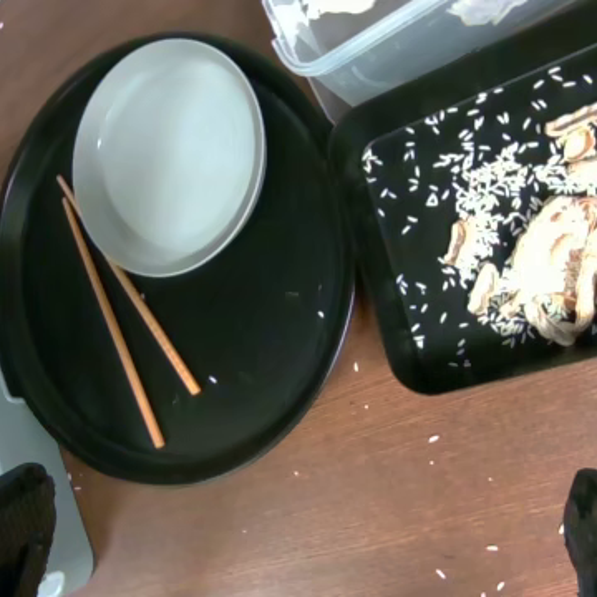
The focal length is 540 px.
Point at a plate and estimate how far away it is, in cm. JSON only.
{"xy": [169, 138], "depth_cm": 44.5}
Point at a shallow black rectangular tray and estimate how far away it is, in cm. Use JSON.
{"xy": [594, 42], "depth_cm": 32.0}
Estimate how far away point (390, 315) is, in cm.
36.1
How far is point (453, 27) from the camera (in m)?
0.329
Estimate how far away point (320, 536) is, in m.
0.390
